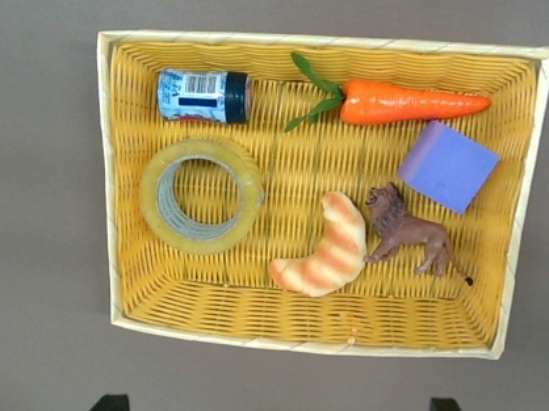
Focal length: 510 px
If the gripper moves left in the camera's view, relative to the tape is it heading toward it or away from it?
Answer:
toward it
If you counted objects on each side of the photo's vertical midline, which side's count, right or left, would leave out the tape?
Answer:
right
